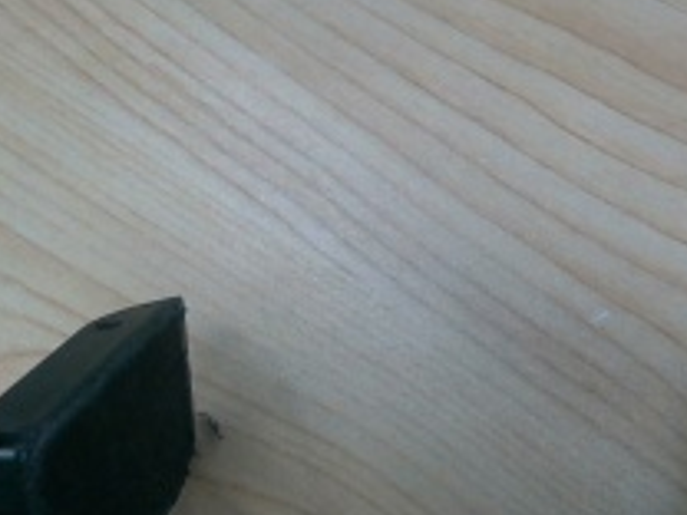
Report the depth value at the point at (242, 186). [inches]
5 inches
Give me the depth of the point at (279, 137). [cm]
13 centimetres
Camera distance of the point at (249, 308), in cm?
12 centimetres
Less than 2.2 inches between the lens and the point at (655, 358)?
no
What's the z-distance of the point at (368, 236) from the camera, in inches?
5 inches
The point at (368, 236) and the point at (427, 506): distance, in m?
0.05 metres
